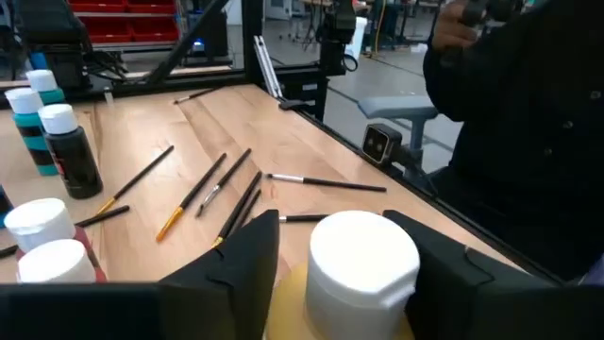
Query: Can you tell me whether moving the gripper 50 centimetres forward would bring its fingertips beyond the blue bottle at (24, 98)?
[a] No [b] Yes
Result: [b]
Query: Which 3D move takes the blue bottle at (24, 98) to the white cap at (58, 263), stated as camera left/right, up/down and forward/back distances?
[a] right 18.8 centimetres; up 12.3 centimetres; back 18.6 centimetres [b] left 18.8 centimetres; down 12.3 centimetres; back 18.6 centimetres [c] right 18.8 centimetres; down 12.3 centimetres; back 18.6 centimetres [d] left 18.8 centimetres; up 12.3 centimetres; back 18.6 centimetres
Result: [c]
